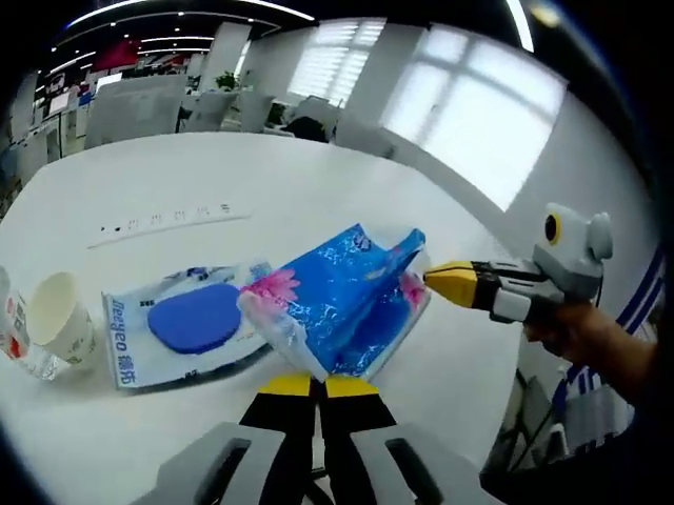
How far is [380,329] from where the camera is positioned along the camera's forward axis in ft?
0.49

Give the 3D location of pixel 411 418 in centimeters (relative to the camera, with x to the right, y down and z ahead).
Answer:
(10.0, 18.6, 21.3)

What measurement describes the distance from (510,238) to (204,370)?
82.54 inches

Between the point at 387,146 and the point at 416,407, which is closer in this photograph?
the point at 416,407

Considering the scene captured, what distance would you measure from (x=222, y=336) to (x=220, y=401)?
0.229ft

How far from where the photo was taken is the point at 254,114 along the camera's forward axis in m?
1.32

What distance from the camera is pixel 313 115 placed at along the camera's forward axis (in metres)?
1.95

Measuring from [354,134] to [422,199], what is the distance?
189.8cm

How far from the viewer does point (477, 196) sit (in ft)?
5.23

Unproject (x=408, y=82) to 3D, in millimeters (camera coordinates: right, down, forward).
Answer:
(881, -2044, 1749)

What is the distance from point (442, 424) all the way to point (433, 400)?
40 millimetres

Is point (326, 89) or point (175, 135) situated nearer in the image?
point (175, 135)

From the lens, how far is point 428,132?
71.22 inches

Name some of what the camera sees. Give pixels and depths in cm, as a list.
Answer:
- white table [211, 190]: 38.8 cm
- blue tissue pack [341, 300]: 12.9 cm

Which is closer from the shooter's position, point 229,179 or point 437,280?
point 437,280

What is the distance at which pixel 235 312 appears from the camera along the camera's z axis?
0.757ft

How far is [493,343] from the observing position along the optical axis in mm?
350

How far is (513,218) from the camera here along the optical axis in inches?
53.84
